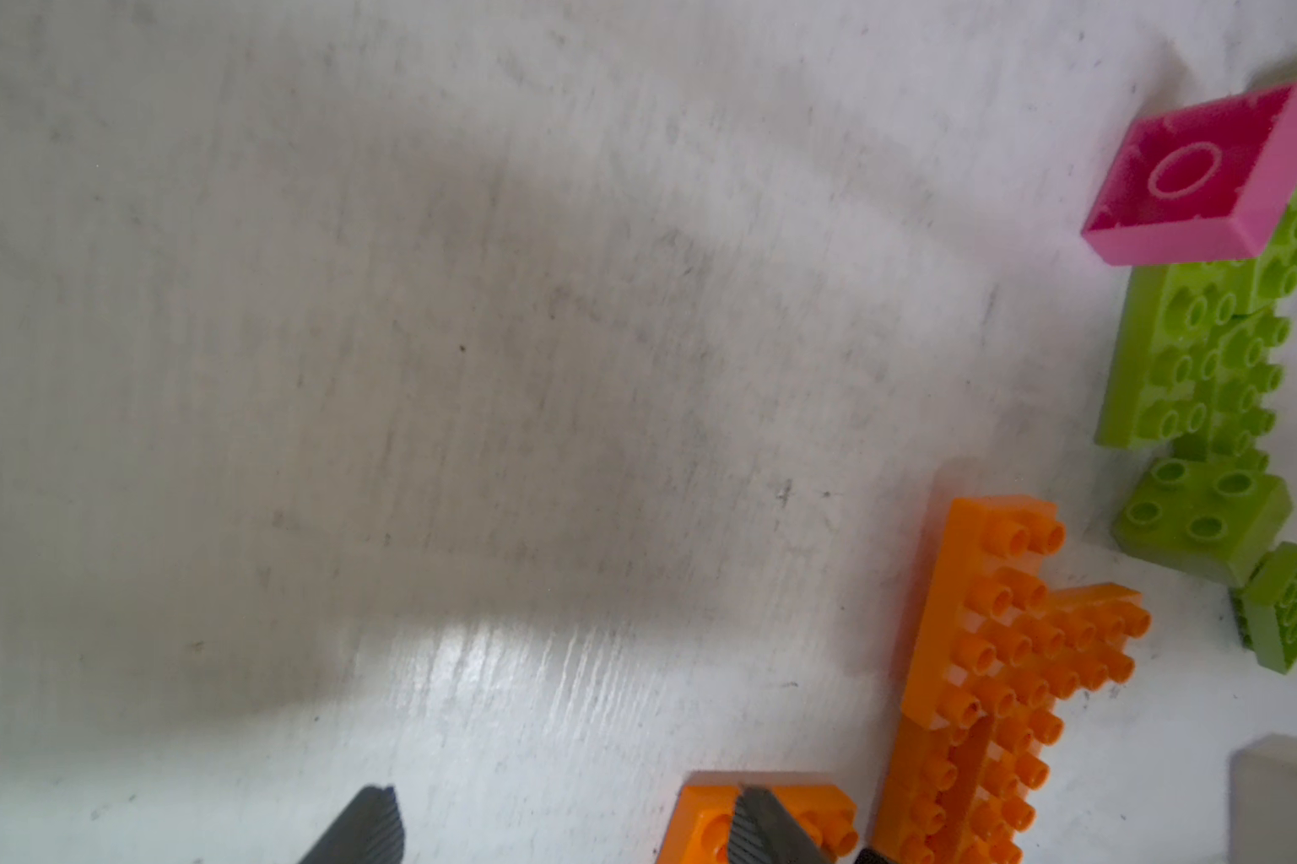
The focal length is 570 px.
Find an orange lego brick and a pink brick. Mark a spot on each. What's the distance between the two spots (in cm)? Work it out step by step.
Orange lego brick: pixel (988, 595), depth ≈ 15.2 cm
Pink brick: pixel (1207, 166), depth ≈ 14.3 cm
Gap across the image ≈ 11.4 cm
Depth gap = 15.2 - 14.3 = 0.9 cm
Straight-line distance = √(gap across the image² + depth gap²) = √(11.4² + 0.9²) = 11.4 cm
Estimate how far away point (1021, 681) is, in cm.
17.1
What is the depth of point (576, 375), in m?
0.12
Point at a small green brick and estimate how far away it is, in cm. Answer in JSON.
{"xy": [1202, 517], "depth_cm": 18.7}
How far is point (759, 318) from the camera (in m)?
0.13
